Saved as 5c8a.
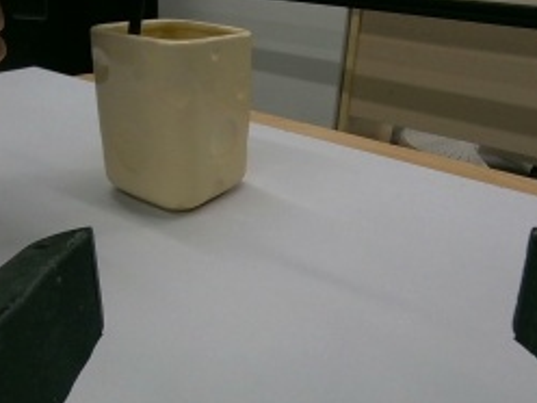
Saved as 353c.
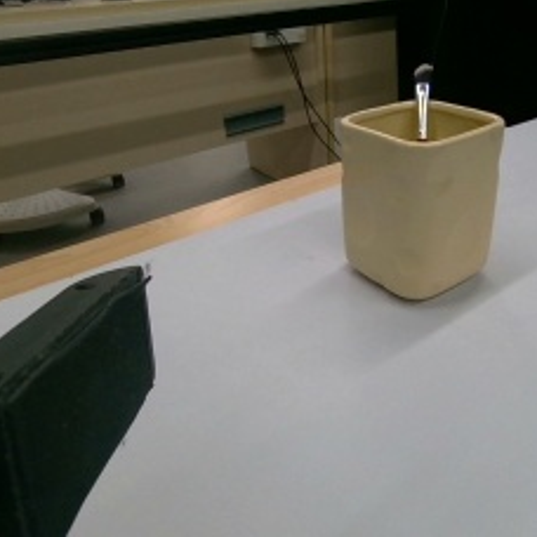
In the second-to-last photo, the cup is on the left.
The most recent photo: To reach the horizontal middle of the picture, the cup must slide left.
